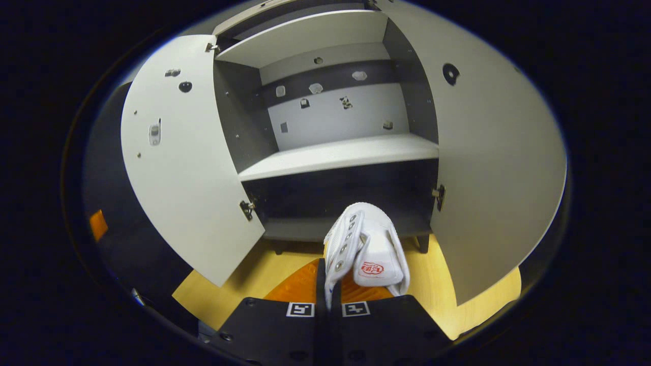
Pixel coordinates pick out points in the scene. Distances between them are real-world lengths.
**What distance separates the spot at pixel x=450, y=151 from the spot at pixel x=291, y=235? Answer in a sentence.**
They're about 41.5 cm apart.

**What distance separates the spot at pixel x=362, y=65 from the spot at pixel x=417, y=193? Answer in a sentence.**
They're about 53.0 cm apart.

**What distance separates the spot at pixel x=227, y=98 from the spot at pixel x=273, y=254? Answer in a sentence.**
They're about 57.6 cm apart.

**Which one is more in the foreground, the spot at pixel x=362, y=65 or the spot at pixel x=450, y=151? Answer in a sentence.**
It's the spot at pixel x=450, y=151.

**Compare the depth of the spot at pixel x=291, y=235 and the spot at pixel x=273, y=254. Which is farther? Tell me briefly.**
The spot at pixel x=273, y=254, I'd say.

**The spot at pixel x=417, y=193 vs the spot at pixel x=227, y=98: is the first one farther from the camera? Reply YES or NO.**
YES

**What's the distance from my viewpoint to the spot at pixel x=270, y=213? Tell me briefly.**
Roughly 50.6 cm.

